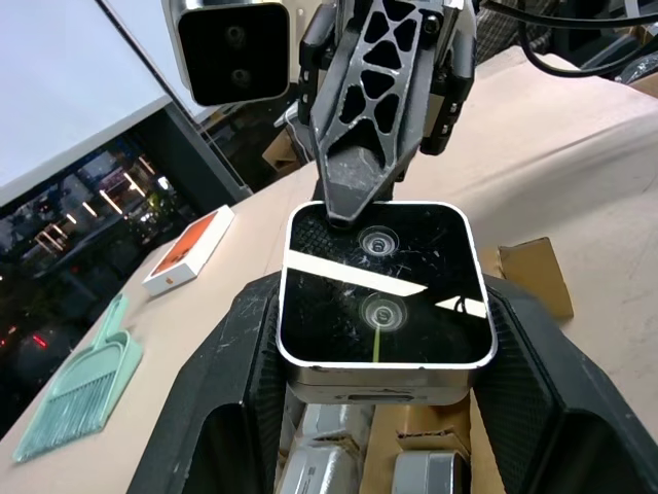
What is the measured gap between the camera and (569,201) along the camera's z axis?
28.8cm

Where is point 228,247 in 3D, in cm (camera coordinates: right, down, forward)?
(-15.7, -0.1, 62.8)

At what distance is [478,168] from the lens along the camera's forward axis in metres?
0.394

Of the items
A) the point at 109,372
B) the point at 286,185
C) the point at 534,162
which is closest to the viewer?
the point at 534,162

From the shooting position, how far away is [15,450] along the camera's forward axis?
0.483 m

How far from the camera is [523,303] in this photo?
0.079 m

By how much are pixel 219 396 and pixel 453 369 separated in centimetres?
4.1

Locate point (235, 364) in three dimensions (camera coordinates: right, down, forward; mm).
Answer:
(-15, 19, 66)

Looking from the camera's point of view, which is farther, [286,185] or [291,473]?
[286,185]

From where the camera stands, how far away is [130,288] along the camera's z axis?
798mm

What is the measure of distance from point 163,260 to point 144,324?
0.405ft

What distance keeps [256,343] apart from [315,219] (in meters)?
0.035

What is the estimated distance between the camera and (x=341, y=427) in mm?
180

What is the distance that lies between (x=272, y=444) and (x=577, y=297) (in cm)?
21.0

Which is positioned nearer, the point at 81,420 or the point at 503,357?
the point at 503,357

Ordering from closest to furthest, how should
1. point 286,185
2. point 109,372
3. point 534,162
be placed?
point 534,162, point 109,372, point 286,185

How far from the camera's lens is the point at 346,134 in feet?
0.308

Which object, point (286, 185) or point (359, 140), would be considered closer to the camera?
point (359, 140)

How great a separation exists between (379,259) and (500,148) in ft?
1.194

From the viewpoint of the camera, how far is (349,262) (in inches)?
3.47

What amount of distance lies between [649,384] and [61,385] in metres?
0.638

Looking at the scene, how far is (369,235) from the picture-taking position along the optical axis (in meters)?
0.092

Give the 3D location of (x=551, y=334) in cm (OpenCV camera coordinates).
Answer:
(3.9, 1.5, 7.0)
